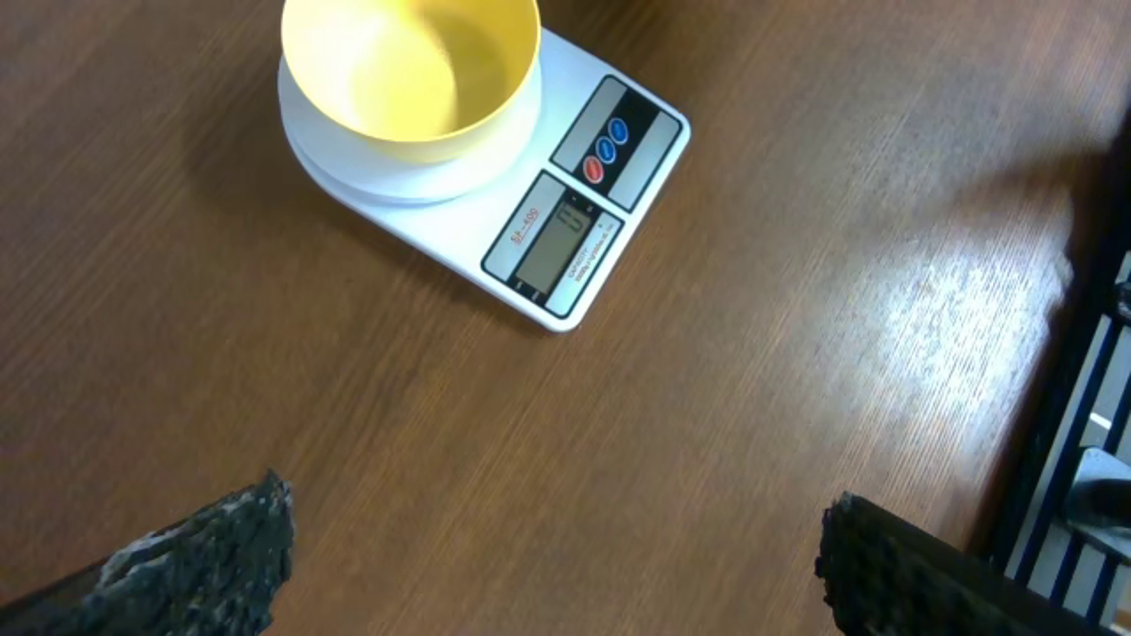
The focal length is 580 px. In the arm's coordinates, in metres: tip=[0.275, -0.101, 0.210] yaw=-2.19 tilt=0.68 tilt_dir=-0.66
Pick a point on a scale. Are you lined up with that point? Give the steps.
Scale: at (523, 212)
Spot straight below the gripper: (550, 470)
Error right in the image ≈ -0.017 m
Error up in the image ≈ 0.139 m
Image right, in the arm's axes = (cos(yaw), sin(yaw)) = (cos(-2.19), sin(-2.19)) = (-0.580, -0.814)
Image up, in the arm's axes = (-sin(yaw), cos(yaw)) = (0.814, -0.580)
Move = error right × image right + error up × image up = -0.017 × (-0.580, -0.814) + 0.139 × (0.814, -0.580) = (0.123, -0.067) m
New position = tip + move = (0.275, -0.101) + (0.123, -0.067) = (0.398, -0.168) m
Length of the move = √(0.123² + (-0.067)²) = 0.140 m
Lined up (within 0.02 m)? 0.140 ≥ 0.02, so no
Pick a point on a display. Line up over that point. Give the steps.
Display: at (568, 227)
Spot straight below the gripper: (550, 470)
Error right in the image ≈ 0.008 m
Error up in the image ≈ 0.132 m
Image right, in the arm's axes = (cos(yaw), sin(yaw)) = (cos(-2.19), sin(-2.19)) = (-0.580, -0.814)
Image up, in the arm's axes = (-sin(yaw), cos(yaw)) = (0.814, -0.580)
Move = error right × image right + error up × image up = 0.008 × (-0.580, -0.814) + 0.132 × (0.814, -0.580) = (0.103, -0.083) m
New position = tip + move = (0.275, -0.101) + (0.103, -0.083) = (0.378, -0.184) m
Length of the move = √(0.103² + (-0.083)²) = 0.132 m
Lined up already (within 0.02 m)? 0.132 ≥ 0.02, so no
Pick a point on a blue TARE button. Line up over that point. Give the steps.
Blue TARE button: at (619, 129)
Spot straight below the gripper: (550, 470)
Error right in the image ≈ 0.037 m
Error up in the image ≈ 0.193 m
Image right, in the arm's axes = (cos(yaw), sin(yaw)) = (cos(-2.19), sin(-2.19)) = (-0.580, -0.814)
Image up, in the arm's axes = (-sin(yaw), cos(yaw)) = (0.814, -0.580)
Move = error right × image right + error up × image up = 0.037 × (-0.580, -0.814) + 0.193 × (0.814, -0.580) = (0.136, -0.142) m
New position = tip + move = (0.275, -0.101) + (0.136, -0.142) = (0.411, -0.243) m
Length of the move = √(0.136² + (-0.142)²) = 0.197 m
Lined up already (within 0.02 m)? 0.197 ≥ 0.02, so no
